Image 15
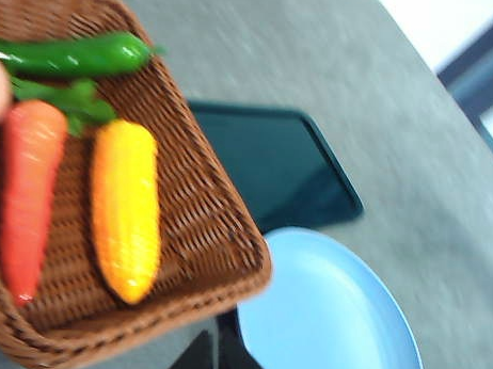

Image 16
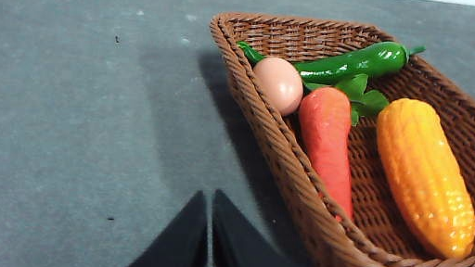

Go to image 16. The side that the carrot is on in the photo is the right.
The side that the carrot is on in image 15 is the left.
